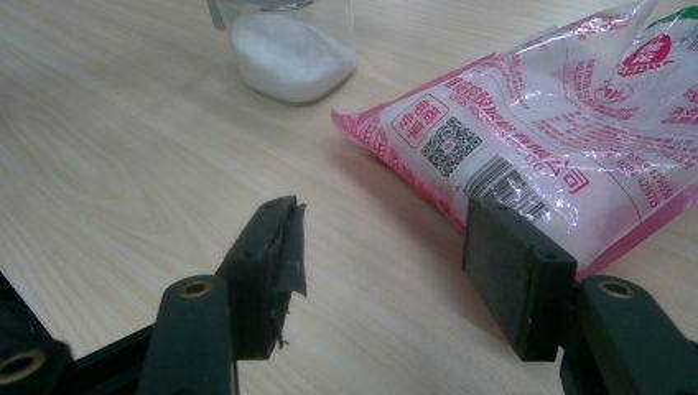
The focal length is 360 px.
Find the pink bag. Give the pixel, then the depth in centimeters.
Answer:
(558, 124), 15.3 centimeters

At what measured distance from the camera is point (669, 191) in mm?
124

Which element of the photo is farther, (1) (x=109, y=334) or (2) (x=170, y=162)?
(2) (x=170, y=162)

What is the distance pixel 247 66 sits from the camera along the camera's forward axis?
24.4 centimetres

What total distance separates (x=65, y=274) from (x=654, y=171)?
0.849 feet

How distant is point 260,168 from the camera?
0.216 meters

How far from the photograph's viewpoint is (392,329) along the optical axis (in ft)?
0.492

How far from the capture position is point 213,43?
1.050 ft

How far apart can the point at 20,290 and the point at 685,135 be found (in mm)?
299

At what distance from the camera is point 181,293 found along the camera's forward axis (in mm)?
65

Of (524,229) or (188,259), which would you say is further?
(188,259)

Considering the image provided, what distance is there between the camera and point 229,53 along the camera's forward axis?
12.08 inches

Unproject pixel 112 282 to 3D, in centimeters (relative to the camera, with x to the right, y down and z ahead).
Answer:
(-11.4, 4.1, 17.3)

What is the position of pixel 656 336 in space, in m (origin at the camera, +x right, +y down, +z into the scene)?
(0.047, 0.021, 0.054)

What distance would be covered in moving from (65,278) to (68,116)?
0.151 metres

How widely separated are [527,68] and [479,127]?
0.049 meters

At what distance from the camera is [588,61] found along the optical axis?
172 mm

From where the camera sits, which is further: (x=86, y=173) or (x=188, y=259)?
(x=86, y=173)
